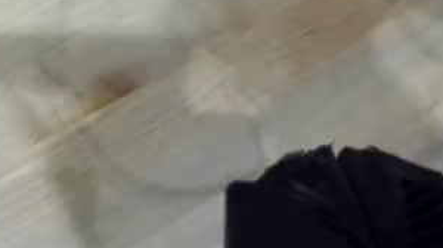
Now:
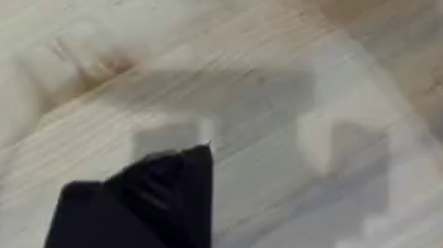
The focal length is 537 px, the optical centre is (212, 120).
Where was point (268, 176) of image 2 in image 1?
hidden
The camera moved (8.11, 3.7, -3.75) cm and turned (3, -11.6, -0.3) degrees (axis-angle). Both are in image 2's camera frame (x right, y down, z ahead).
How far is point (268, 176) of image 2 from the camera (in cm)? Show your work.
Same point in image 1: hidden, so can't triangulate
Depth ≈ 40.2 cm
